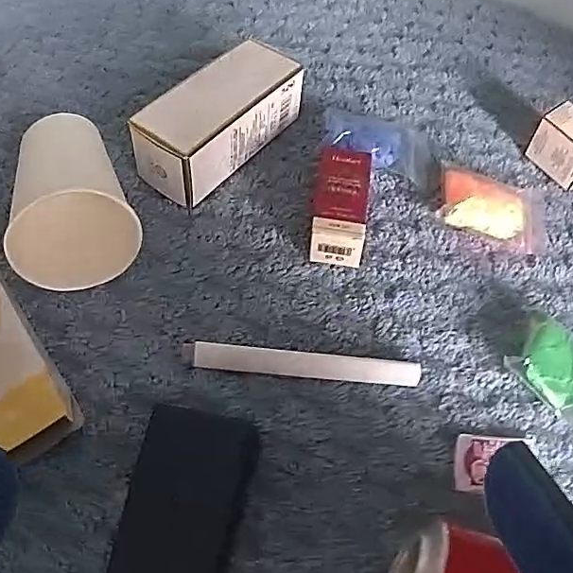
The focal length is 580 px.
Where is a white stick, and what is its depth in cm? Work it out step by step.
Position in the image: (305, 364)
Edges: (186, 354), (421, 377)
Size in the image = sqrt((421 - 186)^2 + (377 - 354)^2) = 236 px
Real size: about 11.4 cm
Distance = focal length * real size / size in the image = 580 * 11.4 / 236 = 28.0 cm
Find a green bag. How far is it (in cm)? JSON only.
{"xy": [561, 369], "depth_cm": 26.4}
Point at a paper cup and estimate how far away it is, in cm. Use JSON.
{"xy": [69, 213], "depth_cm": 26.2}
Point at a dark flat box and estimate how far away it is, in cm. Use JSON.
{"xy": [182, 522], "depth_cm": 22.5}
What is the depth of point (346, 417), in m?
0.266
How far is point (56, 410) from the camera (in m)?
0.234
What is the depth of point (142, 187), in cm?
33.4
